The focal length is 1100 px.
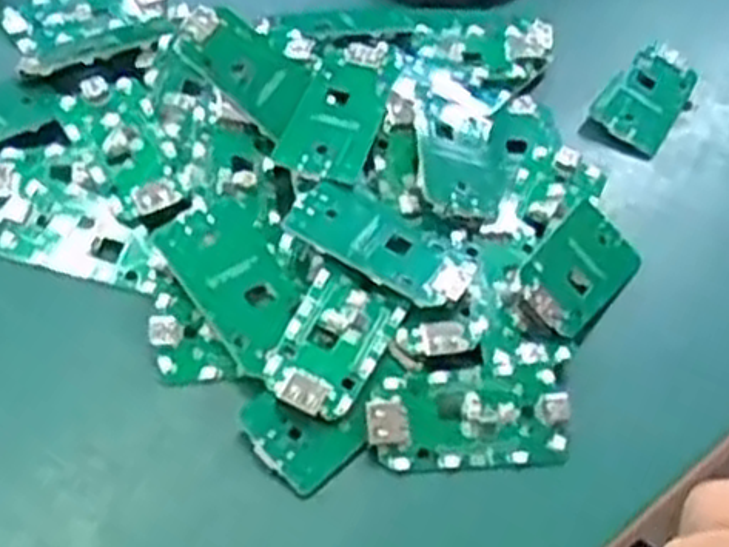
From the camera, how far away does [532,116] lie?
437 mm

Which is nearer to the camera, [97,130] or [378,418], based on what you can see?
[378,418]

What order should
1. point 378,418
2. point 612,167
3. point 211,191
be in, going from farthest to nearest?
point 612,167 > point 211,191 > point 378,418

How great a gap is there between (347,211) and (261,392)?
72 millimetres

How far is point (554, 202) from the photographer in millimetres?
404

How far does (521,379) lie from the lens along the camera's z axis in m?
0.351

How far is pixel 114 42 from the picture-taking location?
42.3 cm

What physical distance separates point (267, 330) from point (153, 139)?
0.090 meters

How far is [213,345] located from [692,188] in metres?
0.209

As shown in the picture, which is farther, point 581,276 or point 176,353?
point 581,276

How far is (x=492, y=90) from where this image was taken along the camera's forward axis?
1.435 feet

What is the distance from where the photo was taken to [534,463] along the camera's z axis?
1.128ft

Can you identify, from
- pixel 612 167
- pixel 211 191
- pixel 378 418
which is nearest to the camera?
pixel 378 418

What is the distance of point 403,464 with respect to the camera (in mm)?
336

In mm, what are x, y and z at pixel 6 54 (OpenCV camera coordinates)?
(-139, -85, 426)

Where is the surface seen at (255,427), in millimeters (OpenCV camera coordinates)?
(-33, 46, 332)

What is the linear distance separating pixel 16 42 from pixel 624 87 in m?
0.247

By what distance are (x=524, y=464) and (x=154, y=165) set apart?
0.534ft

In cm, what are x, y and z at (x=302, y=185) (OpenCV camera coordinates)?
(-2.2, -3.1, 38.5)

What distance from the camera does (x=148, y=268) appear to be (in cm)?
36.6

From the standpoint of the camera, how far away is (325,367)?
1.124 feet

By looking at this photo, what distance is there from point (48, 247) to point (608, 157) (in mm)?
219

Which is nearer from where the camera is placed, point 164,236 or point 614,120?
point 164,236
